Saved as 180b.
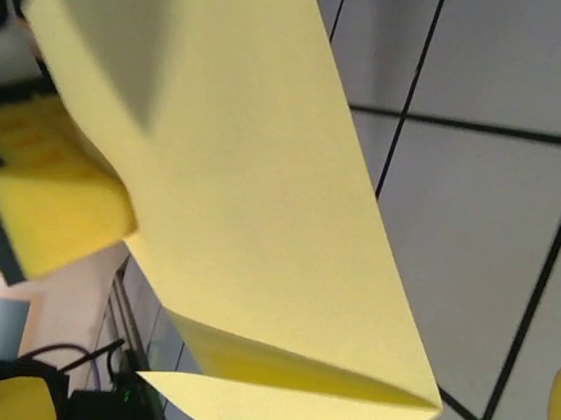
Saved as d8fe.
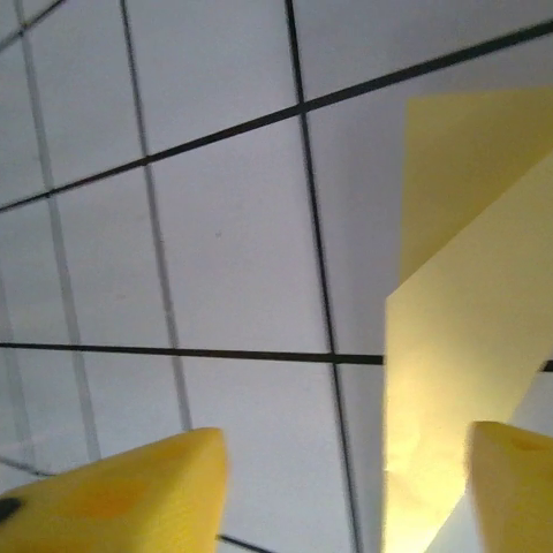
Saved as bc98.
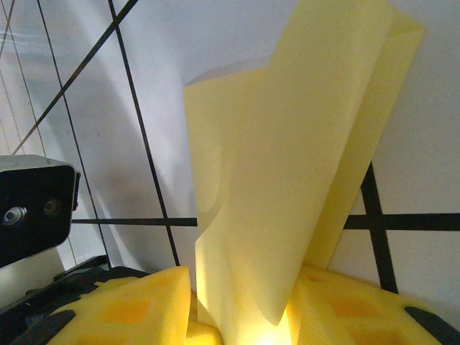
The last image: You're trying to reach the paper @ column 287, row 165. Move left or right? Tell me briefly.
Looks like right.

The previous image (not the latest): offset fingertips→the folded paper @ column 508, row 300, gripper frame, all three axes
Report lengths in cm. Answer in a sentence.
The fingertips need to go 5.4 centimetres right, 0.2 centimetres up and 6.0 centimetres forward.

